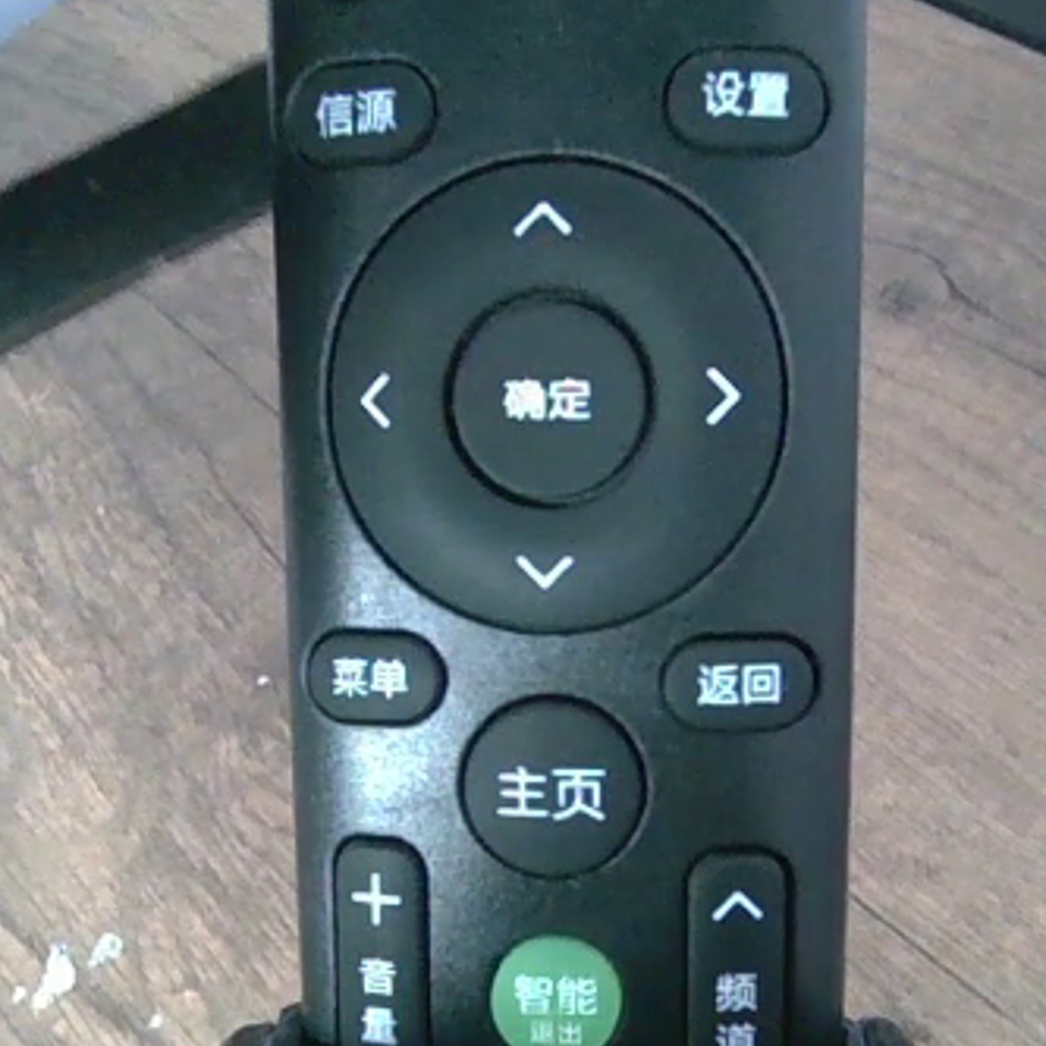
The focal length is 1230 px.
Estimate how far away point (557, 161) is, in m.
0.076
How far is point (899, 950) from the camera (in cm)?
26.0
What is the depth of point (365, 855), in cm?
8.1
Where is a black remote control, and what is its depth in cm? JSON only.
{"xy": [566, 120], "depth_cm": 7.6}
